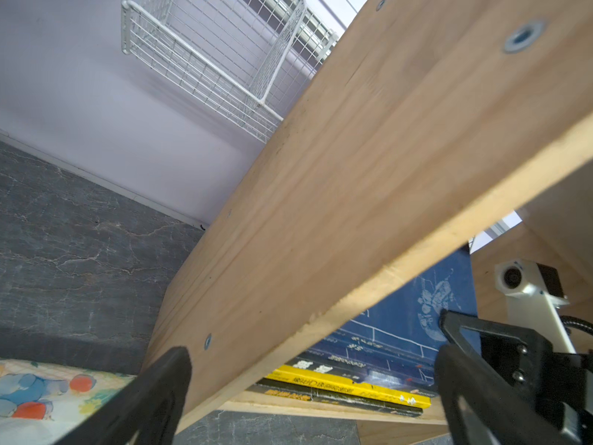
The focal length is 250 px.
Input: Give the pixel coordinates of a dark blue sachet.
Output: not in view
